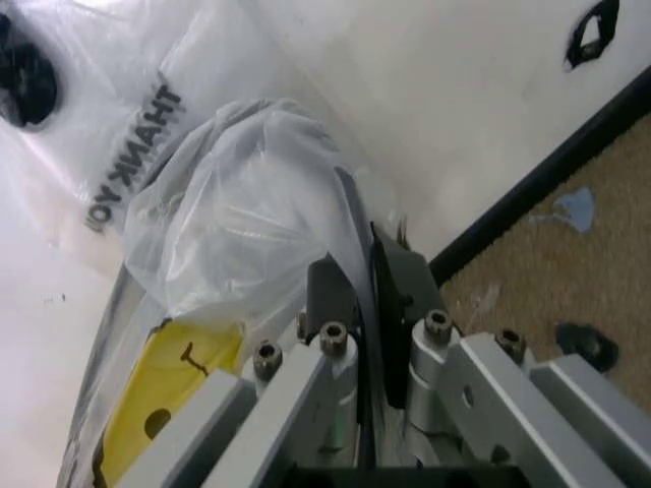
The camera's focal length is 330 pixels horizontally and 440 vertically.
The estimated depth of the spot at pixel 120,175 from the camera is 314 millimetres.
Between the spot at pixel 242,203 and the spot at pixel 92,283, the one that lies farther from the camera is the spot at pixel 92,283.
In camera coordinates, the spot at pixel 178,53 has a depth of 284 millimetres.
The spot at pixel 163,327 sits 159 millimetres from the camera.
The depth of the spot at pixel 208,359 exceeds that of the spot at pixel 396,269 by 56 millimetres.
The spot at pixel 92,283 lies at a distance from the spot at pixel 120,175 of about 189 millimetres.
